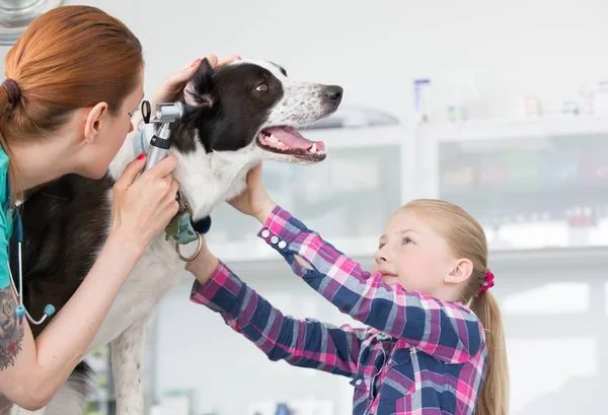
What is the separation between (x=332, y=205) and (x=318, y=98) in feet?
5.23

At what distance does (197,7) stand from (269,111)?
86.0 inches

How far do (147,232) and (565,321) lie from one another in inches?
90.0

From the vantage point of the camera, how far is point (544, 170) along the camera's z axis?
2980 millimetres

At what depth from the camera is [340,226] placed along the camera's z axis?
10.2 feet

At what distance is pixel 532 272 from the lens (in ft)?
10.5

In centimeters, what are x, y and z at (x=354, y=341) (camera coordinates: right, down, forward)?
(10, 27, 167)

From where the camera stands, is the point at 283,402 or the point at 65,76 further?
the point at 283,402

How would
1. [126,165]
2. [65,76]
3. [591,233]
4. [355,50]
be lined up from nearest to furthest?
[65,76] < [126,165] < [591,233] < [355,50]

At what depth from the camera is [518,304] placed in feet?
10.5

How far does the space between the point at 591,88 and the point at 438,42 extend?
622 mm

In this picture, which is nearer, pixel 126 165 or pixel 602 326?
pixel 126 165

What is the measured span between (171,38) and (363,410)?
8.09 feet

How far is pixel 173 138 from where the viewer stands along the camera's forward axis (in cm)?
149

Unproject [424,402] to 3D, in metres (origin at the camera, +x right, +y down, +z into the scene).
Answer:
(0.20, 0.32, 1.38)

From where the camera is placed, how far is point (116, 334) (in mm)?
1629

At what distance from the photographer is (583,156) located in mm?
2953

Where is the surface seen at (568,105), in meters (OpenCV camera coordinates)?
(0.96, -0.37, 3.00)

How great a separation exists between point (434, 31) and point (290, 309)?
1.27 m

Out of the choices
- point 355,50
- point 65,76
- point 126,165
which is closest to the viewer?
point 65,76

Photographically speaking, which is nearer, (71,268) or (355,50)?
(71,268)

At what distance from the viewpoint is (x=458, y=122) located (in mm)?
3008

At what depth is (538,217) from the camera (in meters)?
2.95
